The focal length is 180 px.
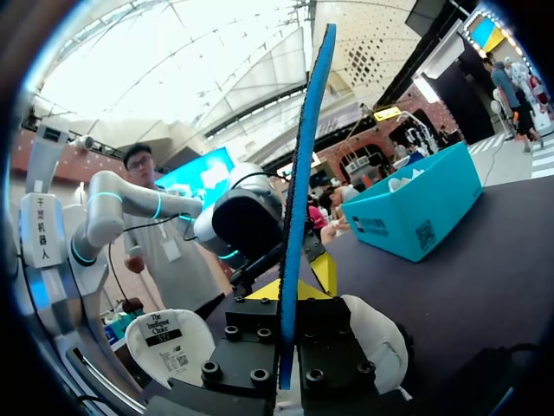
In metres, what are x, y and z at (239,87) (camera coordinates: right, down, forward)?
(-1.501, -3.801, 4.398)

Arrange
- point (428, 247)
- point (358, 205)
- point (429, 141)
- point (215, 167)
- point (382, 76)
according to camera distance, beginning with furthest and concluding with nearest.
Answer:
point (382, 76), point (429, 141), point (215, 167), point (358, 205), point (428, 247)

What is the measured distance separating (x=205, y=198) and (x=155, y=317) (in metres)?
1.493

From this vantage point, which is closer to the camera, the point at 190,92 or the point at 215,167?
the point at 215,167

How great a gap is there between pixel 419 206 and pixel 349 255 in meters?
0.306

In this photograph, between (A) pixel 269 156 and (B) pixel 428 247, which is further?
(A) pixel 269 156

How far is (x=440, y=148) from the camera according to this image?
3.648 metres

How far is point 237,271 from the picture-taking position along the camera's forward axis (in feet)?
0.737

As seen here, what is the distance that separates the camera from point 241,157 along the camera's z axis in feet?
20.380

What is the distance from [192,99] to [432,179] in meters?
5.579

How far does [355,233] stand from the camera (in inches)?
23.60

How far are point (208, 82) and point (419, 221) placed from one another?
5432 millimetres

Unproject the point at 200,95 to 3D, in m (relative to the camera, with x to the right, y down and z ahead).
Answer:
(-2.480, -3.283, 3.880)

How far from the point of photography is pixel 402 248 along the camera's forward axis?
0.307 m

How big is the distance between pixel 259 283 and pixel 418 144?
545.8cm

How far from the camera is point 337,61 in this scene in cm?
472.4

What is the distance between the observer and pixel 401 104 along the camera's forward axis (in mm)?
4853

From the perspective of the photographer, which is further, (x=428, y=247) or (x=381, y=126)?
(x=381, y=126)

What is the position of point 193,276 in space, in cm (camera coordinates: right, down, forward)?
(-47.2, 31.3, 77.3)

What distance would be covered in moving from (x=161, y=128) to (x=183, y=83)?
149.1 centimetres

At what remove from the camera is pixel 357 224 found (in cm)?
52.3

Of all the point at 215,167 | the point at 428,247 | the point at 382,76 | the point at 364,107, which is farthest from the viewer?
the point at 364,107

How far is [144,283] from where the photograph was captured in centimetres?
212.8
